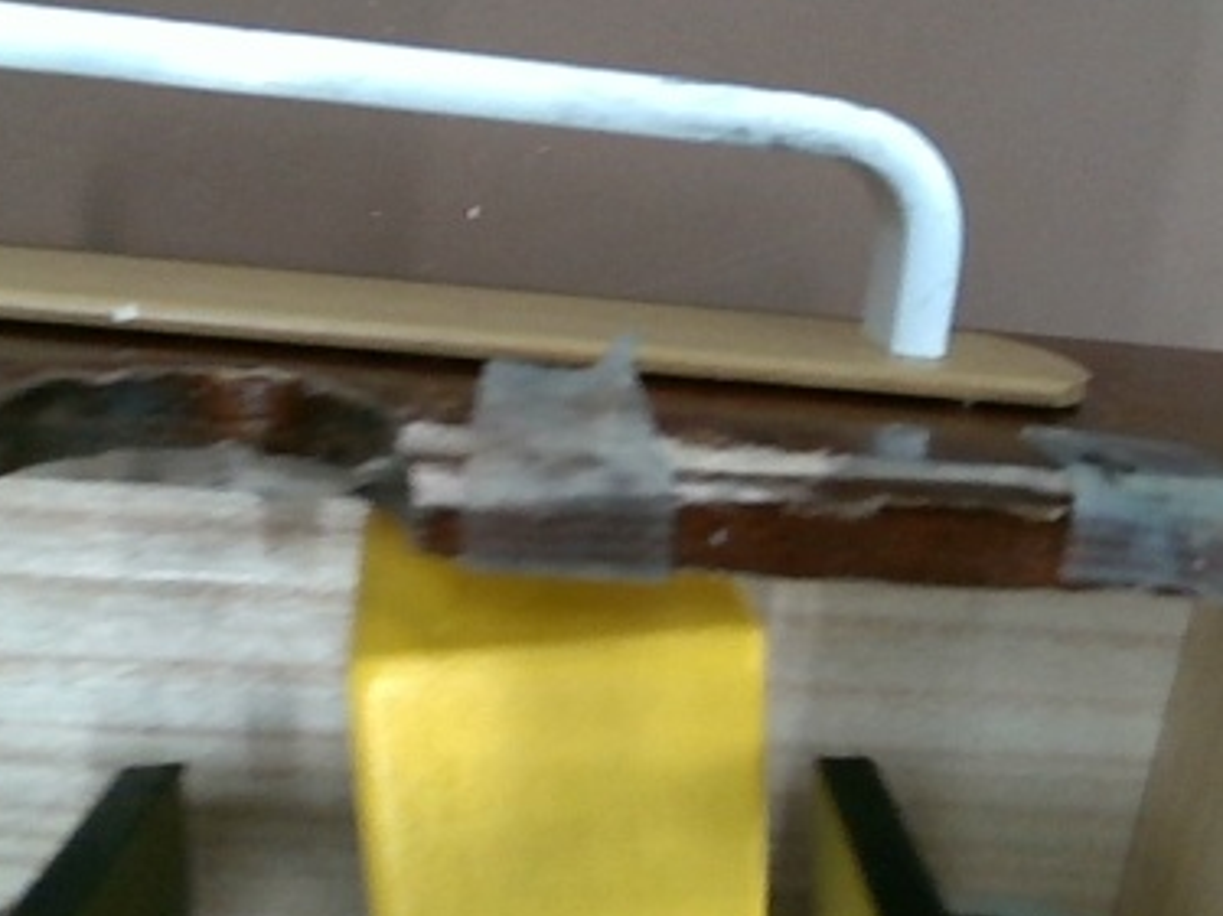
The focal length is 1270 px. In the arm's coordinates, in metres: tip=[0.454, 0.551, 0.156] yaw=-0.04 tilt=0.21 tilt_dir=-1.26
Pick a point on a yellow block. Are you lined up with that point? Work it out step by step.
Yellow block: at (559, 735)
Going straight down, the gripper lands at: (501, 800)
Error right in the image ≈ 0.006 m
Error up in the image ≈ 0.023 m
Image right, in the arm's axes = (cos(yaw), sin(yaw)) = (cos(-0.04), sin(-0.04)) = (0.999, -0.040)
Image up, in the arm's axes = (-sin(yaw), cos(yaw)) = (0.040, 0.999)
Move = error right · image right + error up · image up = 0.006 · (0.999, -0.040) + 0.023 · (0.040, 0.999) = (0.007, 0.023) m
New position = tip + move = (0.454, 0.551) + (0.007, 0.023) = (0.461, 0.574) m
Distance to move = √(0.007² + 0.023²) = 0.024 m
Lined up (within 0.02 m)? 0.024 ≥ 0.02, so no
